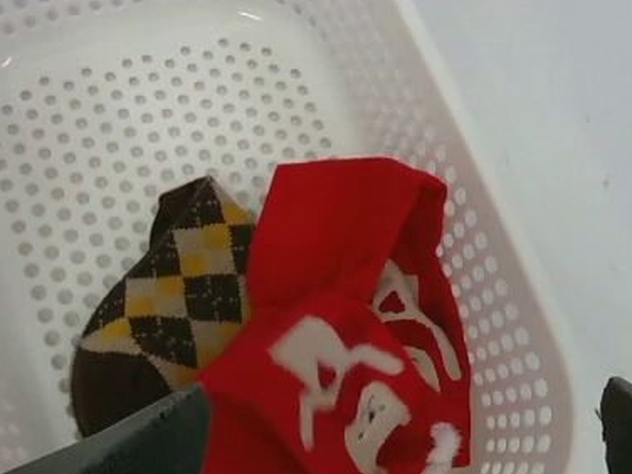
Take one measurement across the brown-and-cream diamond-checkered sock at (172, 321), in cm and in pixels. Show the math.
Actual size: about 5.8 cm
Edge pixels: (114, 288), (220, 349)
Size in the image = sqrt((220 - 114)^2 + (349 - 288)^2) = 122 px
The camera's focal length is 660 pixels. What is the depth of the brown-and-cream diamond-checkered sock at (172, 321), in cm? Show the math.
Distance = focal length * actual size / size in the image = 660 * 5.8 / 122 = 31.4 cm
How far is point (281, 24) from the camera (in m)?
0.375
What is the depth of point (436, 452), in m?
0.302
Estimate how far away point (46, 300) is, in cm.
30.9
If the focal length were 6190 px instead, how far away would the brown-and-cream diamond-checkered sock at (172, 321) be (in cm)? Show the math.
Distance = focal length * actual size / size in the image = 6190 * 5.8 / 122 = 294.3 cm
